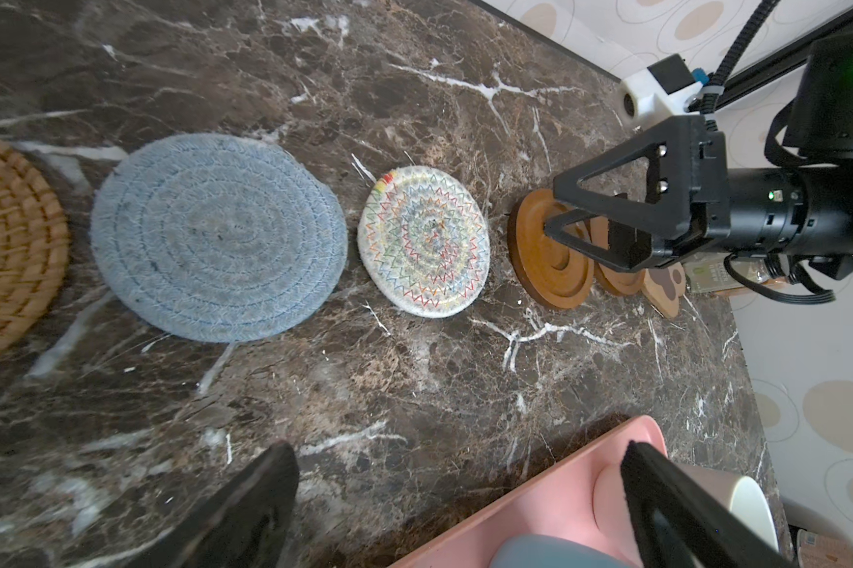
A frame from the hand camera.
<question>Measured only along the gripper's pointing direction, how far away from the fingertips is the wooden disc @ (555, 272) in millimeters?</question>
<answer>213 millimetres</answer>
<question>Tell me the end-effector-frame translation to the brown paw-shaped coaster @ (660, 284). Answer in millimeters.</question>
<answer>Right 260 millimetres, down 113 millimetres and forward 308 millimetres</answer>
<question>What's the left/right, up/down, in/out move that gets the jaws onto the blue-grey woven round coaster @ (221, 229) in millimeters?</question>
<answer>Left 119 millimetres, up 32 millimetres and forward 99 millimetres</answer>
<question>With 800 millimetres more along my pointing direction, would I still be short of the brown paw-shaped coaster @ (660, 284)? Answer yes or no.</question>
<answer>No</answer>
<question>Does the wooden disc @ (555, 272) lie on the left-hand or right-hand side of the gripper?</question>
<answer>Right</answer>
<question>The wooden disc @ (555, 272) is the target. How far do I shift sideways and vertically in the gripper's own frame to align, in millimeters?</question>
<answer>Right 91 millimetres and down 48 millimetres</answer>
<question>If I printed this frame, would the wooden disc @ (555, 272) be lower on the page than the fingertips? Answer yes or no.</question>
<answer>No</answer>
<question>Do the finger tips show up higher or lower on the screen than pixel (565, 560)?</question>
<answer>Higher</answer>
